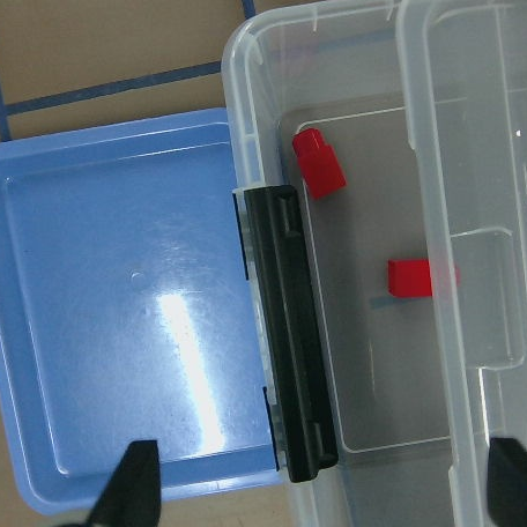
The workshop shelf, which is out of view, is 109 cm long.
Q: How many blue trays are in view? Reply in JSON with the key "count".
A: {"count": 1}
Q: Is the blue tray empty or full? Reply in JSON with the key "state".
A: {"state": "empty"}
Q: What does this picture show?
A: A blue tray sits beside a clear plastic bin with a black latch, and the bin has red blocks inside and a translucent lid covering part of it.
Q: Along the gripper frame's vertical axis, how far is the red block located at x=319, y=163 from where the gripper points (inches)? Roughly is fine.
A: Offset is 4 inches up.
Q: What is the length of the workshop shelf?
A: The workshop shelf is 109 cm long.
